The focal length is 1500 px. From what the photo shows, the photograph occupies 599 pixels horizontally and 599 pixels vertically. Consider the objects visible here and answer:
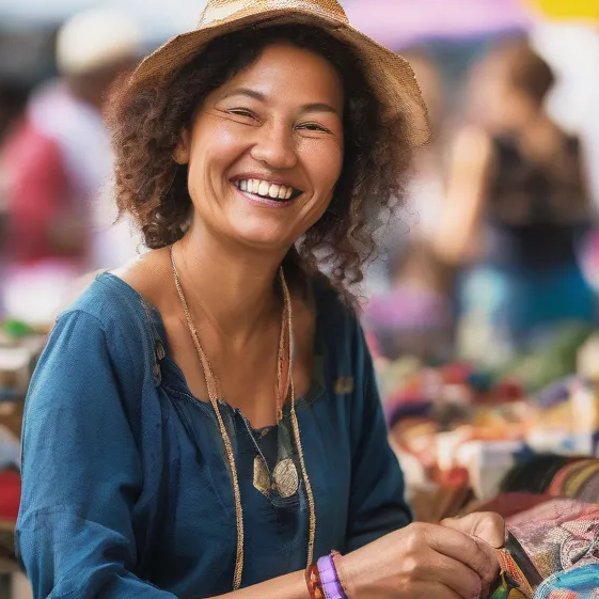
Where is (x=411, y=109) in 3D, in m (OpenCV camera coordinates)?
(0.19, -0.32, 2.54)

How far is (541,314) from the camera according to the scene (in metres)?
6.70

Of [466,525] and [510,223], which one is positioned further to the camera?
[510,223]

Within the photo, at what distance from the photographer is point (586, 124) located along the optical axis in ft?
26.9

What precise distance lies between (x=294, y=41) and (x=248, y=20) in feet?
0.31

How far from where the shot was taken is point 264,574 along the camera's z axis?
2339 mm

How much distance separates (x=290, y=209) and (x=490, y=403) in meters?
2.47

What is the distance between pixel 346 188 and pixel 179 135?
347mm

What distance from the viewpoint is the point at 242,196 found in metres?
2.31

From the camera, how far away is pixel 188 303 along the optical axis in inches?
94.8

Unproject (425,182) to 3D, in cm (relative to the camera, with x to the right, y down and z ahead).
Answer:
(71, -66, 848)

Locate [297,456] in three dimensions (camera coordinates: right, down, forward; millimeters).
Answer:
(-3, 254, 2439)

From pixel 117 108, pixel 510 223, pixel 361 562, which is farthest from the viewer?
pixel 510 223

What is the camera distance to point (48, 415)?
6.96 ft

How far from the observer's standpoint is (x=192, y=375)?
2.34 metres

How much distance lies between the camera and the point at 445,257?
7414 mm

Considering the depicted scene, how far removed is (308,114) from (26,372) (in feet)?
5.14

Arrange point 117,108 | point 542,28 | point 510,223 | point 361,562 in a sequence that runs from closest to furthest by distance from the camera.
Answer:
point 361,562 → point 117,108 → point 510,223 → point 542,28

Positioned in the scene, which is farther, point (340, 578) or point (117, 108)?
point (117, 108)

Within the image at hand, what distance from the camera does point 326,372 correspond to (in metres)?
2.61

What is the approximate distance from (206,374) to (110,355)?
21 centimetres

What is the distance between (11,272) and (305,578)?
528cm

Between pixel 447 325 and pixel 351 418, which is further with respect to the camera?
pixel 447 325
